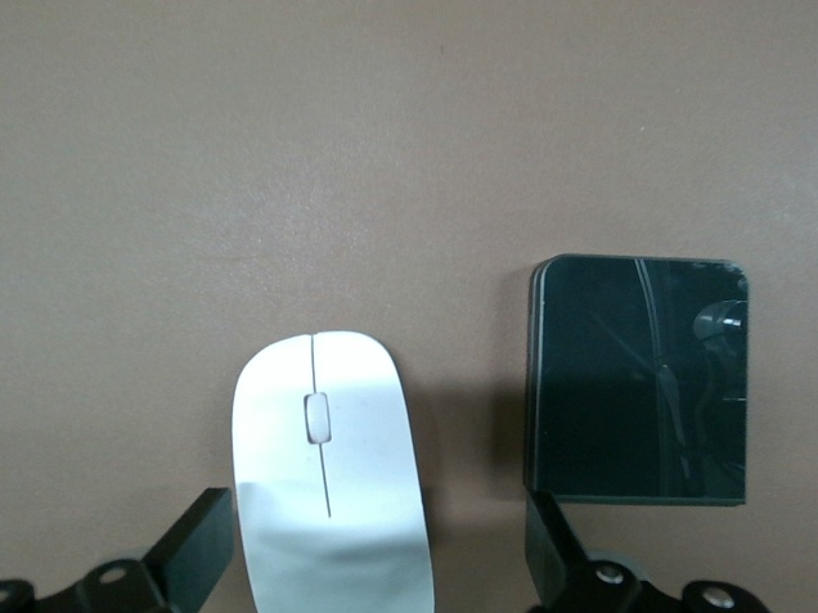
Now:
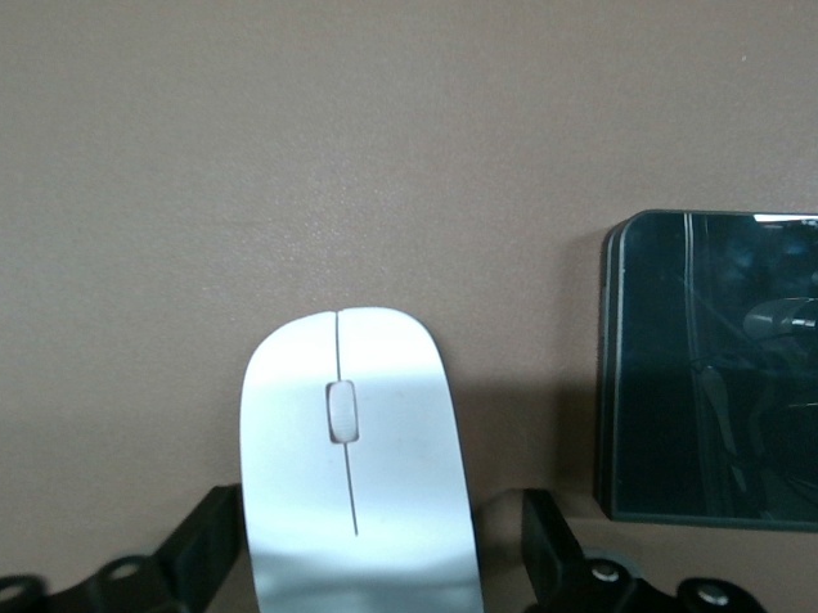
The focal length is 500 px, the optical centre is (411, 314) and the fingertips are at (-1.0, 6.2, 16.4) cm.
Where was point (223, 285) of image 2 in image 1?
[213, 311]
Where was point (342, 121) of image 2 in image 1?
[315, 172]
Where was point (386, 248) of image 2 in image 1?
[353, 280]
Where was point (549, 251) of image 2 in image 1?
[487, 283]
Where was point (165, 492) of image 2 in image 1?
[164, 488]
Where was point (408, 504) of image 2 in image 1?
[370, 491]
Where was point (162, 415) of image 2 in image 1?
[161, 422]
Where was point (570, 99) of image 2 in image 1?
[505, 157]
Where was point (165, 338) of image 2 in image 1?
[163, 356]
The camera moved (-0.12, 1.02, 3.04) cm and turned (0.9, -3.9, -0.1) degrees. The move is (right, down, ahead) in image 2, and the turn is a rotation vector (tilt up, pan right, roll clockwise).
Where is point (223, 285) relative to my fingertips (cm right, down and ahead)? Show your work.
Match in image 1: (213, 311)
Lens distortion: small
With the camera's turn undone = (213, 311) rotated by (-0.9, 3.9, 0.1) degrees = (251, 319)
Shift in y = 319 - 285 = 34 px
Pixels from centre = 319 - 314 = 5 px
Depth = (focal length * move down - pixels from centre * move ahead) / shift = (500 * 1.02 - 5 * 3.04) / 34 = (510 - 15.2) / 34 = 494.8 / 34 = 14.6 cm
Right of the camera = (x - centre x) * depth / focal length = (223 - 411) * 14.6 / 500 = -5.5 cm
Down from the camera = (y - centre y) * depth / focal length = (285 - 314) * 14.6 / 500 = -0.8 cm
Offset = (right, down, depth) - fingertips = (-5.5, -0.8, 14.6) - (-1.0, 6.2, 16.4) = (-4.5, -7.0, -1.8) cm
Between the fingers? no
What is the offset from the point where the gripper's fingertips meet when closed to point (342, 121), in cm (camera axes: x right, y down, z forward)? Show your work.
Match in image 1: (315, 172)
Lens distortion: small
With the camera's turn undone = (315, 172) rotated by (-0.9, 3.9, 0.1) degrees = (350, 182)
Shift in y = 182 - 121 = 61 px
Pixels from centre = 182 - 314 = -132 px
Depth = (focal length * move down - pixels from centre * move ahead) / shift = (500 * 1.02 - (-132) * 3.04) / 61 = (510 - (-401.28)) / 61 = 911.28 / 61 = 14.9 cm
Right of the camera = (x - centre x) * depth / focal length = (342 - 411) * 14.9 / 500 = -2.1 cm
Down from the camera = (y - centre y) * depth / focal length = (121 - 314) * 14.9 / 500 = -5.8 cm
Offset = (right, down, depth) - fingertips = (-2.1, -5.8, 14.9) - (-1.0, 6.2, 16.4) = (-1.1, -12.0, -1.5) cm
Between the fingers? no
